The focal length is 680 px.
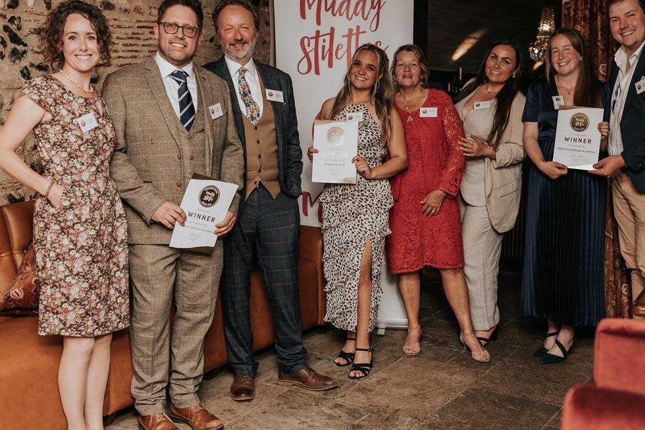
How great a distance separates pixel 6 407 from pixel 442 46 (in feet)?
30.2

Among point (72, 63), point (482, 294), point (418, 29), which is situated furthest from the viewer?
point (418, 29)

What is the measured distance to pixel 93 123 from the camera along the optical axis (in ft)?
8.88

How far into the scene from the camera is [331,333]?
4506mm

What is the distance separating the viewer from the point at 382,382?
3.67 metres

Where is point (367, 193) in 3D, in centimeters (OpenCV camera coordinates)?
(25, -12, 376)

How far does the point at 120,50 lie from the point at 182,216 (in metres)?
1.63

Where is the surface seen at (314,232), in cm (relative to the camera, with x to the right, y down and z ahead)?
(-5, 11, 436)

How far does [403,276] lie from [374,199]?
0.62 metres

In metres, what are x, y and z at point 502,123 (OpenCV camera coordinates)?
(1.06, -0.54, 3.98)

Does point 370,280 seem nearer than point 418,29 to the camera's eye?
Yes

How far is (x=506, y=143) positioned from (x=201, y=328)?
6.79 ft

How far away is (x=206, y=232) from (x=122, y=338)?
63 cm

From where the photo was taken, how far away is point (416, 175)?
396 cm

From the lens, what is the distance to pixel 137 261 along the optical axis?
2967 millimetres

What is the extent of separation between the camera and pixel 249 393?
345 centimetres

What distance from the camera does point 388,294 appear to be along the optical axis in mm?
4454

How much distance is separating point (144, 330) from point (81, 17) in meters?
1.31

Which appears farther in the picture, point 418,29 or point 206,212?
point 418,29

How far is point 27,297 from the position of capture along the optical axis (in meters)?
3.12

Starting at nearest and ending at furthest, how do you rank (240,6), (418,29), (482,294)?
(240,6) < (482,294) < (418,29)

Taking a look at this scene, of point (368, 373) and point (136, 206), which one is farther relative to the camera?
point (368, 373)

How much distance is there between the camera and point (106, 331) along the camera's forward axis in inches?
110
